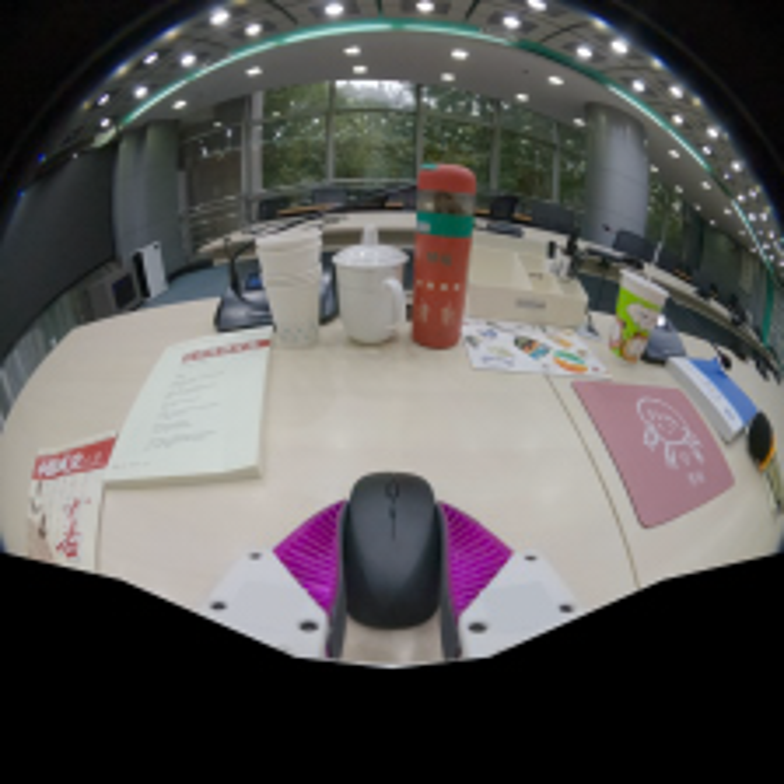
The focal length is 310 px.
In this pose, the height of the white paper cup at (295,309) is 0.08 metres.
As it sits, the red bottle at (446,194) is 0.21 metres tall.
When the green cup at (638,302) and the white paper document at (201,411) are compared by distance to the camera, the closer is the white paper document.
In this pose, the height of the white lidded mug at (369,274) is 0.12 metres.
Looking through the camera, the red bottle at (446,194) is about 0.27 metres away.
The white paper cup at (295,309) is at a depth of 0.34 metres.
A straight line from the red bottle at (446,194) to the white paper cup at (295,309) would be 0.22 metres long.
